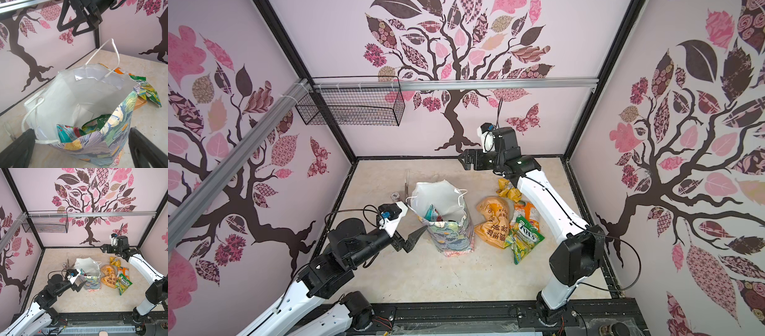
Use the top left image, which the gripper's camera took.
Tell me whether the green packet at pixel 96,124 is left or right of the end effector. Right!
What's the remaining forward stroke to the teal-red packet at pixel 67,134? It's 13 centimeters.
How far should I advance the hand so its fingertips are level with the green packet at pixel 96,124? 19 centimeters or so.
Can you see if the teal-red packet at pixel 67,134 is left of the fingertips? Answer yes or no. yes
